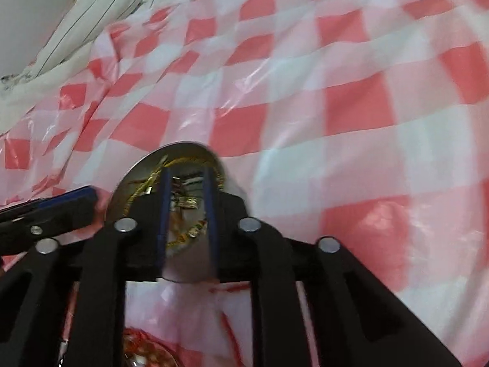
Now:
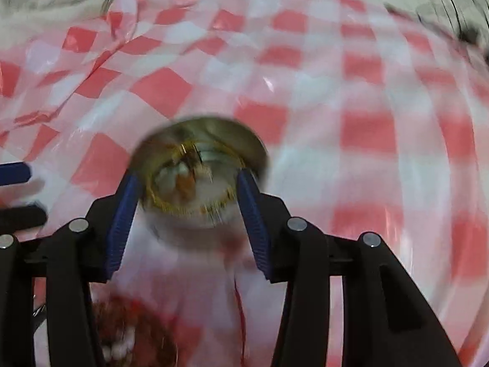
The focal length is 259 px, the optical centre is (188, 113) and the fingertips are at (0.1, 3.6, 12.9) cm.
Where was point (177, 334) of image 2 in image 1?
[182, 361]
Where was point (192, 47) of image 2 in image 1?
[166, 71]
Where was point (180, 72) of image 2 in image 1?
[155, 102]
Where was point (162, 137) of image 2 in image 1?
[137, 179]
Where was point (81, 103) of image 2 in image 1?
[79, 159]
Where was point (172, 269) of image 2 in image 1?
[169, 299]
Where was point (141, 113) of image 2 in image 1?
[126, 156]
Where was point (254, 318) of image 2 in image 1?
[245, 341]
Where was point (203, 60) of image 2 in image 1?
[176, 82]
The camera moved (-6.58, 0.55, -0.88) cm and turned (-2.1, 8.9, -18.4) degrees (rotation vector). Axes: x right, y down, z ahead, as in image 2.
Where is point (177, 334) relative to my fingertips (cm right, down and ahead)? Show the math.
In image 1: (182, 361)
Lens distortion: too large to triangulate
Depth ≈ 12.0 cm
Right of the camera ≈ -0.7 cm
Down from the camera ≈ 14.2 cm
Offset = (right, down, depth) - fingertips = (-0.7, 14.2, 12.0) - (0.1, 3.6, 12.9) = (-0.8, 10.6, -0.9) cm
Between the fingers? no
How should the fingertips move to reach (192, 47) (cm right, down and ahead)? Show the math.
In image 1: (166, 71)
Lens distortion: small
Without the rotation = (166, 71) rotated by (2.1, -8.9, 18.4) degrees = (142, 49)
Shift in x = 142 - 192 = -50 px
Pixels from centre = 142 - 188 = -46 px
Depth = (focal length · move right - pixels from centre · move ahead) / shift = (259 · (-6.58) - (-46) · (-0.88)) / (-50) = (-1704.22 - 40.48) / (-50) = -1744.7 / (-50) = 34.9 cm
Right of the camera ≈ 0.7 cm
Down from the camera ≈ -9.1 cm
Offset = (right, down, depth) - fingertips = (0.7, -9.1, 34.9) - (0.1, 3.6, 12.9) = (0.6, -12.7, 22.0) cm
Between the fingers? no
